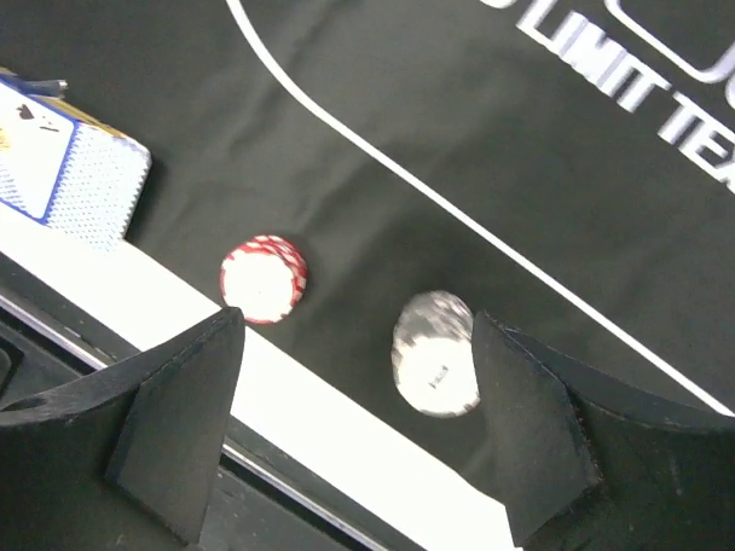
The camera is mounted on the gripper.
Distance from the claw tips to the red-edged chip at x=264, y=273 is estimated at 0.113 m.
